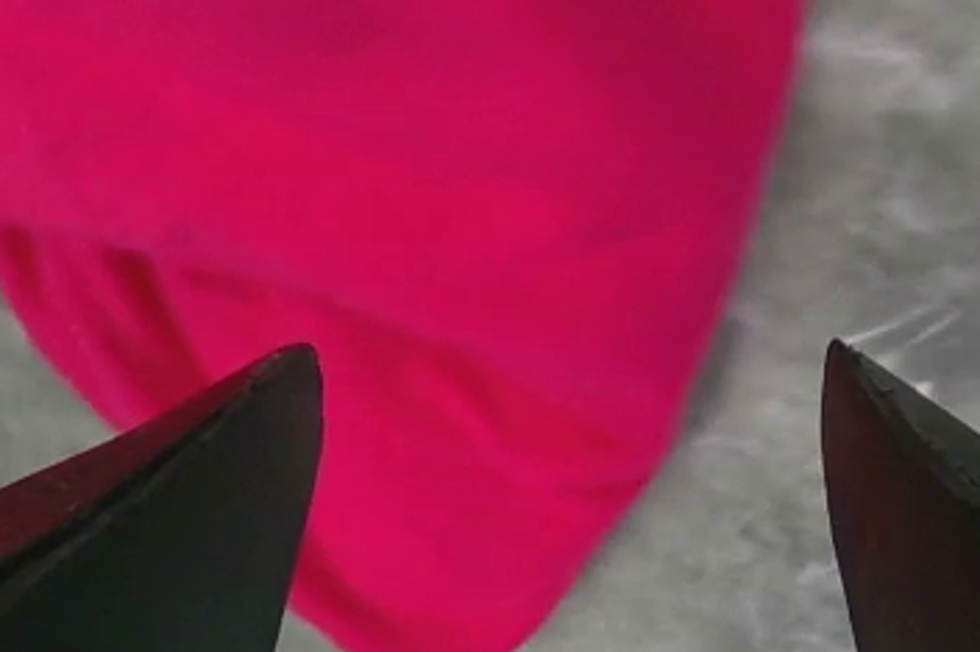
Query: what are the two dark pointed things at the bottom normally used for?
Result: they're gripper fingers, used for grasping and picking things up.
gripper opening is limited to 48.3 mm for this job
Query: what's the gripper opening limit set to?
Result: 48.3 mm
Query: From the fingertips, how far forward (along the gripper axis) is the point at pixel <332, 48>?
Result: 2.6 inches
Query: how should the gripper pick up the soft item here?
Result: pinch a fold or edge gently
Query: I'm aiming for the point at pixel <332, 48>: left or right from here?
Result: Left
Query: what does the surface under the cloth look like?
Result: mottled grey with paler streaks
